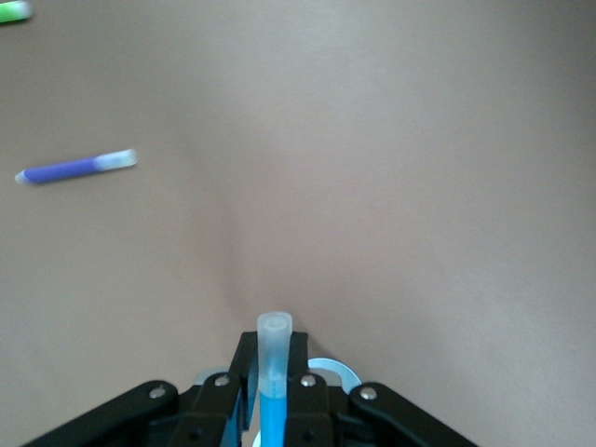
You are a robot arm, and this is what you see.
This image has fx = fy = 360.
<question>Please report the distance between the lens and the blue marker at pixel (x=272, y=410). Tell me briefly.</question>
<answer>About 151 mm from the camera.</answer>
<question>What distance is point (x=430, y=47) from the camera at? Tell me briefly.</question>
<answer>Somewhere near 311 mm.</answer>
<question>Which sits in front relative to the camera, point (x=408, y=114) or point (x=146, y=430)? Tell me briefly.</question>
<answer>Point (x=146, y=430) is nearer.</answer>
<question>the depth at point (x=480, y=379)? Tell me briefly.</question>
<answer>Its depth is about 331 mm.</answer>
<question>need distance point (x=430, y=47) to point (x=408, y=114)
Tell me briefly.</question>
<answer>Straight line: 59 mm.</answer>
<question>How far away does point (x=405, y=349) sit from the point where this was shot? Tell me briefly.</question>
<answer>Its depth is about 340 mm.</answer>
